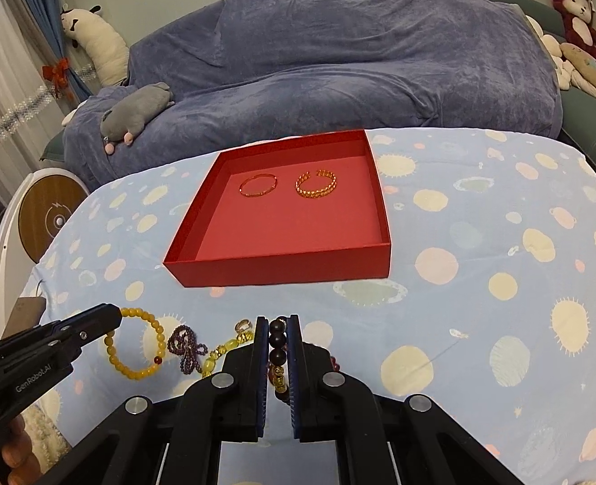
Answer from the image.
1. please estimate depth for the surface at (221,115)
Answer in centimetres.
about 93.6 cm
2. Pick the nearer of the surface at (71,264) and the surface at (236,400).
the surface at (236,400)
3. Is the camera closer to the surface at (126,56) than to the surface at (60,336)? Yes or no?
no
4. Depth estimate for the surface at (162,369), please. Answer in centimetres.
about 24.9 cm
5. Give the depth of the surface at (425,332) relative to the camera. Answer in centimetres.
about 22.4 cm
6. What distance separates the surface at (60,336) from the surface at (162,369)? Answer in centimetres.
about 16.4 cm
